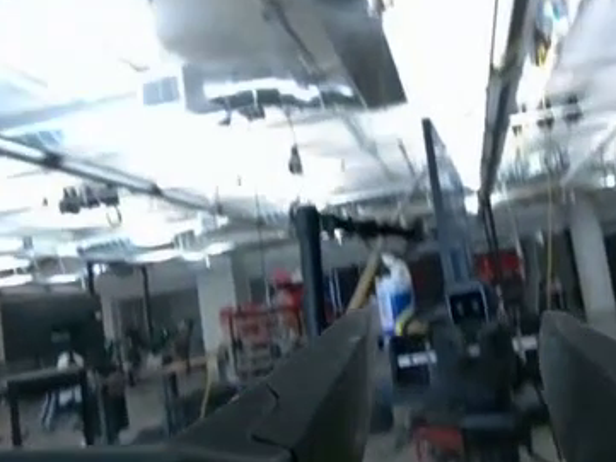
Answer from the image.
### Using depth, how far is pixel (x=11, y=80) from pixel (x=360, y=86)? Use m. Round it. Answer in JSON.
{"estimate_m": 2.4}

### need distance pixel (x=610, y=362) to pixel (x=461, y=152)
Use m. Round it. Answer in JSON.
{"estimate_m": 4.9}

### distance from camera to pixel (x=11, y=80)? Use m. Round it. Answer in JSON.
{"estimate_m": 4.1}

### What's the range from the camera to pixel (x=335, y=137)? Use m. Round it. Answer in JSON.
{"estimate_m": 4.8}

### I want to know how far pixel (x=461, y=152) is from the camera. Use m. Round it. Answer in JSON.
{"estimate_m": 4.7}

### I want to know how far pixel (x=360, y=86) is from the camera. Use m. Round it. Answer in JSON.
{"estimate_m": 4.1}

